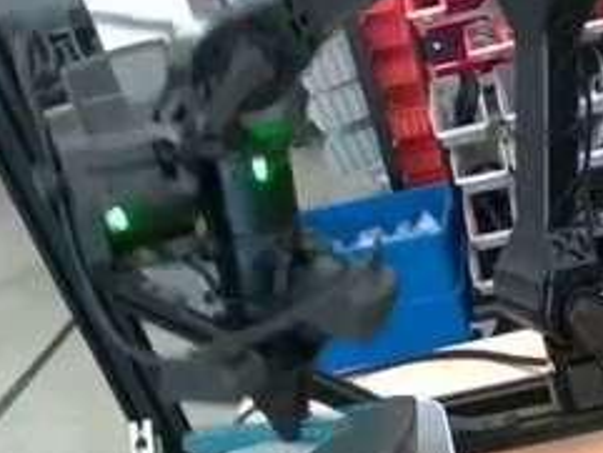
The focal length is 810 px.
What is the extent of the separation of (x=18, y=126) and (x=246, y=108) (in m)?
0.222

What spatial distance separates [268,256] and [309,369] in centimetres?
9.0

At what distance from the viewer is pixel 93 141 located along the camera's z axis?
1.578ft

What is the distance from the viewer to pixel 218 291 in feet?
1.733

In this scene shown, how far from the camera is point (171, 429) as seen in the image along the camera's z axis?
71.2cm

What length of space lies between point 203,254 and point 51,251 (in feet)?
0.589

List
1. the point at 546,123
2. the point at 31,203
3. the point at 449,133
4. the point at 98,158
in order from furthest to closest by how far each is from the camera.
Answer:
the point at 449,133
the point at 31,203
the point at 546,123
the point at 98,158

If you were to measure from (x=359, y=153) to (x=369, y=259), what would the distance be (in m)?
2.393

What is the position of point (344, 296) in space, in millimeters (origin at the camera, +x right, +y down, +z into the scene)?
(27, 43, 495)

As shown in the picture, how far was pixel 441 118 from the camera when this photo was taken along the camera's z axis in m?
2.282

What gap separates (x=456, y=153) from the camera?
90.57 inches

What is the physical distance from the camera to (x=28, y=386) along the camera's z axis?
3258 millimetres

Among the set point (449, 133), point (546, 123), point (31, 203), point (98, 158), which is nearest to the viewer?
point (98, 158)

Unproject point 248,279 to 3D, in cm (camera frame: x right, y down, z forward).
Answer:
(-3.0, 3.3, 50.7)

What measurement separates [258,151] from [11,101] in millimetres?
223

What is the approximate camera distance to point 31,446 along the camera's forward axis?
2.809 metres

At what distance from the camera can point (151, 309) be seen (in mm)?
657

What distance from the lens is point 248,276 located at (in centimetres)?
50.6

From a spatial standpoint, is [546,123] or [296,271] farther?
[546,123]

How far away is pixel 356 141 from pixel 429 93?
579 mm

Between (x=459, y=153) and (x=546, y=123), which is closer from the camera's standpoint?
(x=546, y=123)

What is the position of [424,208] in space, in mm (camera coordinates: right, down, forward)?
(390, -54, 2532)
